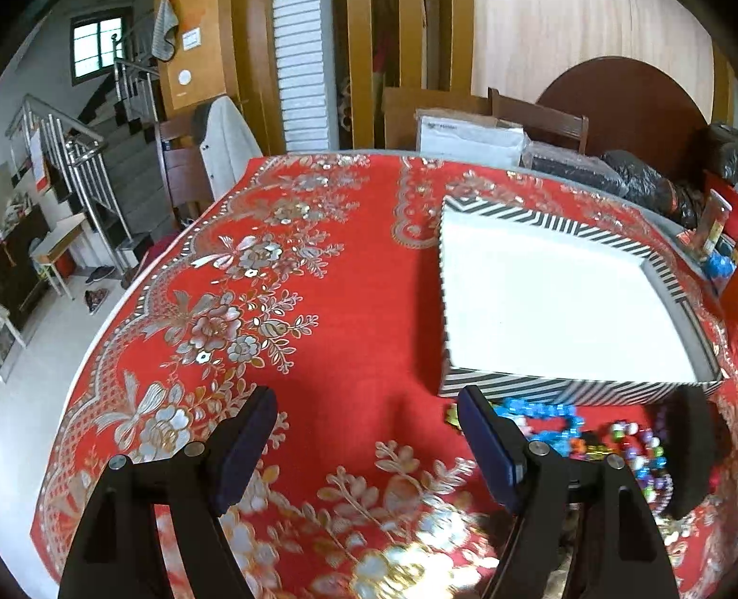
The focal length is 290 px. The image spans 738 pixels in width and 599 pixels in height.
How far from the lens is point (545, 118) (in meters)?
0.70

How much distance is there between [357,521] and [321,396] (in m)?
0.08

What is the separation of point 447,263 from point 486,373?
147 millimetres

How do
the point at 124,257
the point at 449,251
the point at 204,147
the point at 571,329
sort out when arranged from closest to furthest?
the point at 571,329 < the point at 449,251 < the point at 204,147 < the point at 124,257

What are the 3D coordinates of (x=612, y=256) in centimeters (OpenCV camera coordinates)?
(32.8, -6.3, 29.1)

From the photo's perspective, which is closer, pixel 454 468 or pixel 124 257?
pixel 454 468

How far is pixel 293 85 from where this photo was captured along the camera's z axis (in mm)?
852

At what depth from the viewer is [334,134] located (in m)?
1.05

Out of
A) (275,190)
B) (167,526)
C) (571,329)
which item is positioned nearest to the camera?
(167,526)

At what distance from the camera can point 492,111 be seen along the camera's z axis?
731mm

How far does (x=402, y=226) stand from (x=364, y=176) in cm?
17.7

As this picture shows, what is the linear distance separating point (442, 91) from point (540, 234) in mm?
783

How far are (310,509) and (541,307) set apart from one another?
240mm

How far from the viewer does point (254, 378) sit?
190mm

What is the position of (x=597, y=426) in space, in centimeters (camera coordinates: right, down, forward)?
(16.6, 8.9, 14.9)

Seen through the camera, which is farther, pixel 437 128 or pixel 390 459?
pixel 437 128

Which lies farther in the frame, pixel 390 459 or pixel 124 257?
pixel 124 257

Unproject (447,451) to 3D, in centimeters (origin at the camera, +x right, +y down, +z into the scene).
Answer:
(4.7, 8.9, 15.1)

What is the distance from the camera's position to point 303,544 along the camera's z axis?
112 mm

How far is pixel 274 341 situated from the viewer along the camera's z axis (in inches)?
8.45

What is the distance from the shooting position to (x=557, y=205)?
0.41 meters

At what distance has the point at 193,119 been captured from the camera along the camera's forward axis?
31.61 inches

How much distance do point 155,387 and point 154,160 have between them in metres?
2.69
